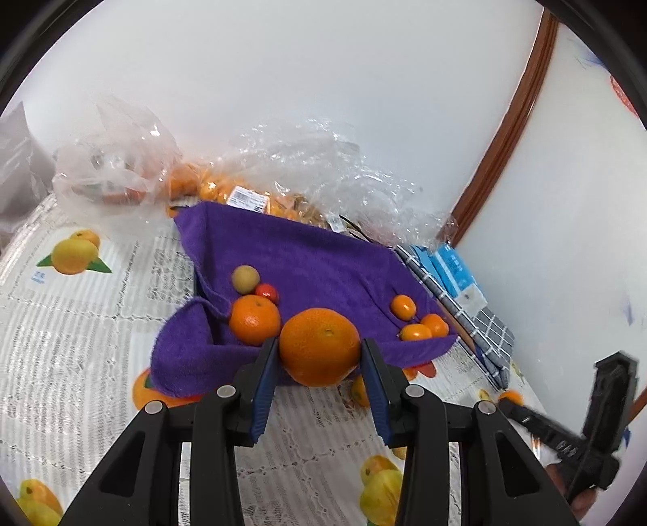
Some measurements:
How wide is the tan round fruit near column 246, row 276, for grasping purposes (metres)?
Approx. 0.027 metres.
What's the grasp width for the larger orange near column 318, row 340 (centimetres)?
Approx. 3.8 centimetres.
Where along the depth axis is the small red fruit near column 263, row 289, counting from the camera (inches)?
Approx. 8.7 inches.
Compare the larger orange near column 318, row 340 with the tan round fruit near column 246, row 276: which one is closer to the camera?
The larger orange.
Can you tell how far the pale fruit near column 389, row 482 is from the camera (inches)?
Approx. 5.5 inches.
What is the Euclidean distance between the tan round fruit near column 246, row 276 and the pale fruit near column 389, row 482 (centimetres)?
Approx. 21.7 centimetres.
